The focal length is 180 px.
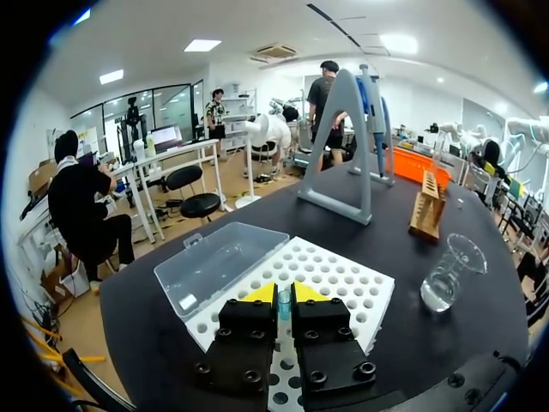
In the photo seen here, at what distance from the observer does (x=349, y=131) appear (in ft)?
7.85

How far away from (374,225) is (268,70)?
5.97 meters

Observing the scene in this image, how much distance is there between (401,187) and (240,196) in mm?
1896

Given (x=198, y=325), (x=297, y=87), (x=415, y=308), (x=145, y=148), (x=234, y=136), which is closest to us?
(x=198, y=325)

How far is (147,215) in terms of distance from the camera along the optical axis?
1.71m

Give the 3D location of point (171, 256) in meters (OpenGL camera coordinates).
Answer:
(-0.167, -0.062, -0.233)

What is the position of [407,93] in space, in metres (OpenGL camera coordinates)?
(3.405, 3.303, -3.253)

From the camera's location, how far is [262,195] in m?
2.18

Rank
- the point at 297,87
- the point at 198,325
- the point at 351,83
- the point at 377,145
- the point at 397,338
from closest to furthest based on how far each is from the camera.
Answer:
the point at 198,325 → the point at 397,338 → the point at 351,83 → the point at 377,145 → the point at 297,87

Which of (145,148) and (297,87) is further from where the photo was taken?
(297,87)

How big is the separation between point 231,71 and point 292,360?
5.40 meters

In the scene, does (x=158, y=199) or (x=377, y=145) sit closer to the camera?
(x=377, y=145)

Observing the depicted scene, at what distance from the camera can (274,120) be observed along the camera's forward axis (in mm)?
2064

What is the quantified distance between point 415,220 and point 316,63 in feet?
16.78

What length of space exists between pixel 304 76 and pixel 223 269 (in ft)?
23.38

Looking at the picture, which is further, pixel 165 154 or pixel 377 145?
pixel 165 154

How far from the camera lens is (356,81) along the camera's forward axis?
0.23 m

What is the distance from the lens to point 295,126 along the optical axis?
3.51m

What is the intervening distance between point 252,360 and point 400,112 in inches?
223.34

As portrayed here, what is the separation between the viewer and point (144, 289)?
17.4 cm

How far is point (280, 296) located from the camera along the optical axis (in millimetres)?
107

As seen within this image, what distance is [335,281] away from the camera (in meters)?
0.14

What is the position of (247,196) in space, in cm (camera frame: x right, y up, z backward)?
(-41.3, 21.9, -208.8)
